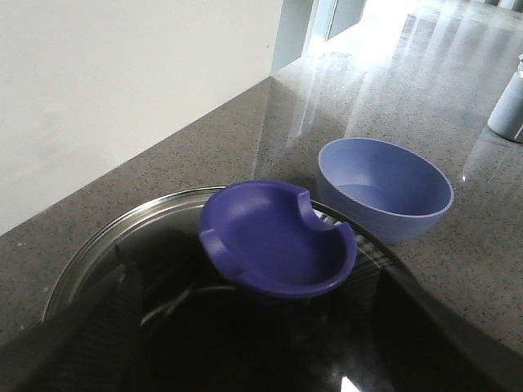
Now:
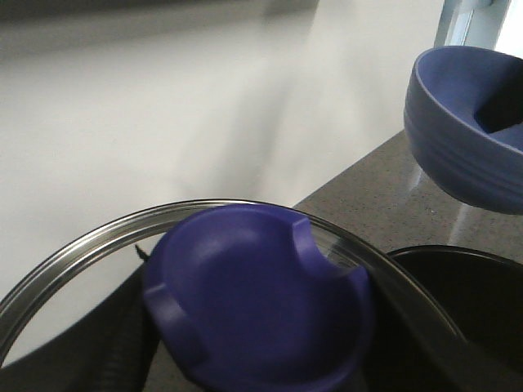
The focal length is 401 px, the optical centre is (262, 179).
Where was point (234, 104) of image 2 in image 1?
out of view
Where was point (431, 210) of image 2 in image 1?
[273, 163]
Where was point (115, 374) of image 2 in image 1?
on the gripper
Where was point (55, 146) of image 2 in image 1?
out of view
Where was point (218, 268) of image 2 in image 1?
moved
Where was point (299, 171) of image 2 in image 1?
[122, 121]
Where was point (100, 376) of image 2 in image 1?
on the gripper
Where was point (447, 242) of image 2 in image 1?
hidden
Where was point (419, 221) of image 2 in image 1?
[260, 175]
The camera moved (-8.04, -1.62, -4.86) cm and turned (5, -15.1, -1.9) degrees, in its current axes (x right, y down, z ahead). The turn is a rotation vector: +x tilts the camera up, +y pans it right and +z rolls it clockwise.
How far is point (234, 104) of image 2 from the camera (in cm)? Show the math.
Same point in image 1: out of view, so can't triangulate
Depth by eye ≈ 38.0 cm
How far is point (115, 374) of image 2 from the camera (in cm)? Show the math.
Same point in image 1: it moves with the camera, so can't triangulate
Depth by eye ≈ 7.8 cm
